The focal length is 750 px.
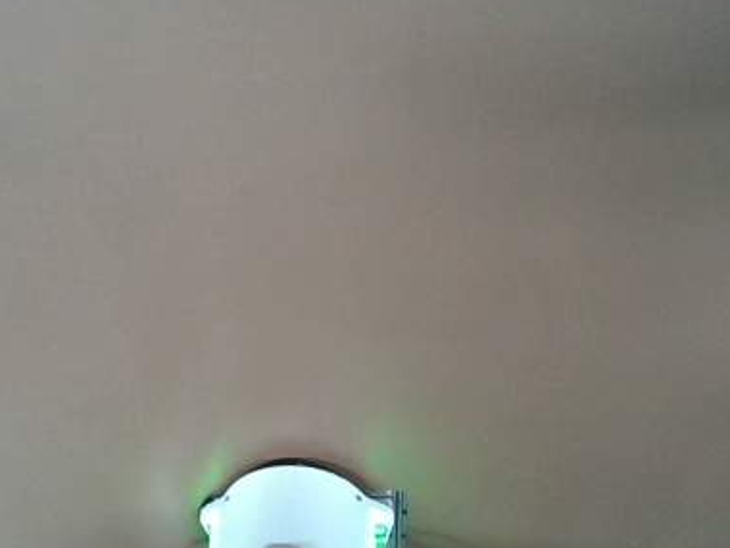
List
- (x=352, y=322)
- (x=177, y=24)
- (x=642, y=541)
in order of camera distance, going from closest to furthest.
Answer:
(x=177, y=24) < (x=352, y=322) < (x=642, y=541)

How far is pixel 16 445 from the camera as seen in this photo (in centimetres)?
66.4

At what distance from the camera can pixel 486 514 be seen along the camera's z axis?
0.720 meters

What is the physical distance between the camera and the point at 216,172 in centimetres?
50.8

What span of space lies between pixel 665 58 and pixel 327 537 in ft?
1.469

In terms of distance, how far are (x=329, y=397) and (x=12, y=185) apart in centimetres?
29.9

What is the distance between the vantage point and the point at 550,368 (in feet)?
2.006

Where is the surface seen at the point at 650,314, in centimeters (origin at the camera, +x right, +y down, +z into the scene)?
(21.5, 3.2, 58.0)

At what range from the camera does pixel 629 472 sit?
0.683 metres

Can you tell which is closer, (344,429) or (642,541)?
(344,429)

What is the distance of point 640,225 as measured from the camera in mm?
535

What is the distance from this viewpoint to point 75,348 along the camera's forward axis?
597 millimetres

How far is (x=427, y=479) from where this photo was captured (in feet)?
2.270

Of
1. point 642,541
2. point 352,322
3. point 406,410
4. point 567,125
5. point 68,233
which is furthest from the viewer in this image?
point 642,541

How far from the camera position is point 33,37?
17.87 inches

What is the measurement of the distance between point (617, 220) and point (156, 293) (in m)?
0.340

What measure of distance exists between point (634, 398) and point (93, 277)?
0.450 m

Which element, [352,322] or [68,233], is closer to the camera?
[68,233]

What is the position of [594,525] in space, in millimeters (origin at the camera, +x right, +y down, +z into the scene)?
(225, 248, 731)

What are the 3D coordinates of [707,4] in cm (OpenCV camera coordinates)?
(19.5, -15.3, 45.2)

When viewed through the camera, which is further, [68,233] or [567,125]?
[68,233]

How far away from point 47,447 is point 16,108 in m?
0.335

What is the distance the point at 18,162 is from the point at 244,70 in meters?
0.174
